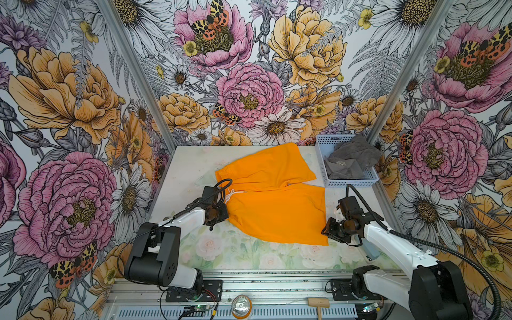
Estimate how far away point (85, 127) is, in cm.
65.1
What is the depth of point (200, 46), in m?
0.847
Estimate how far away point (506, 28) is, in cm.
55.9
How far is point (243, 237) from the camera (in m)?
0.890
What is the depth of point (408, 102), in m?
0.927
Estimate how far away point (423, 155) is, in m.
0.845
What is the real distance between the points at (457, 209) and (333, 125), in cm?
65.8
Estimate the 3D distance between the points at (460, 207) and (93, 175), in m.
1.248
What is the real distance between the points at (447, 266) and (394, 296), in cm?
17.2
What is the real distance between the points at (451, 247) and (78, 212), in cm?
125.9
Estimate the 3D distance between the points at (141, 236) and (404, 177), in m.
1.070
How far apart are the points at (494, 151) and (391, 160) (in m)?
0.459
